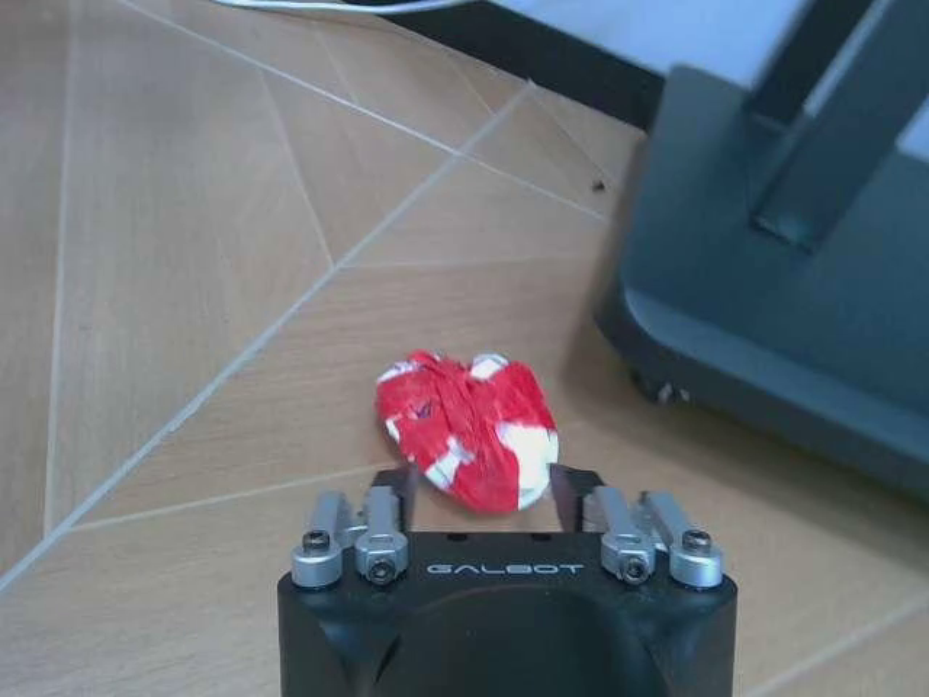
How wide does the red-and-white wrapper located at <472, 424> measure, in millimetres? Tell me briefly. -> Probably around 76 millimetres.
